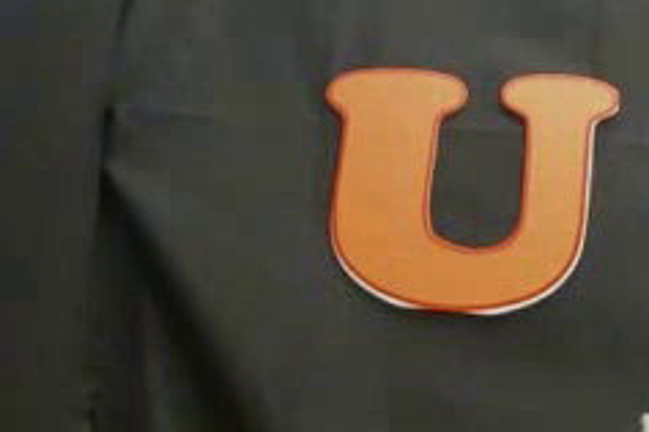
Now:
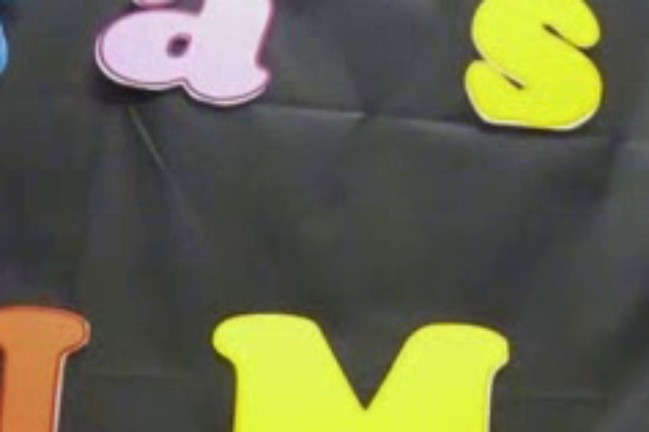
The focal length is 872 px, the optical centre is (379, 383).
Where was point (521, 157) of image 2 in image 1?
out of view
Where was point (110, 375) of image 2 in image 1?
[642, 146]
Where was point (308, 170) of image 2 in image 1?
out of view
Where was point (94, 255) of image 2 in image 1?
[613, 30]
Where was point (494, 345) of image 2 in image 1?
out of view
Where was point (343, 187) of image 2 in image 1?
out of view
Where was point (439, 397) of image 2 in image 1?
out of view
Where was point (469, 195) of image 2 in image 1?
out of view
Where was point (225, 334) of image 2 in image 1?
out of view
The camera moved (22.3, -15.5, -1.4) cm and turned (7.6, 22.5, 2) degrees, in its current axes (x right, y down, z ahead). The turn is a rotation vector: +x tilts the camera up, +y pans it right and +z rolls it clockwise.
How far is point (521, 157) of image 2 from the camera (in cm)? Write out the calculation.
In image 1: out of view, so can't triangulate
Estimated depth ≈ 107.0 cm
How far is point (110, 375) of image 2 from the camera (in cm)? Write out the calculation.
In image 1: (642, 146)
Lens distortion: too large to triangulate
Estimated depth ≈ 96.0 cm
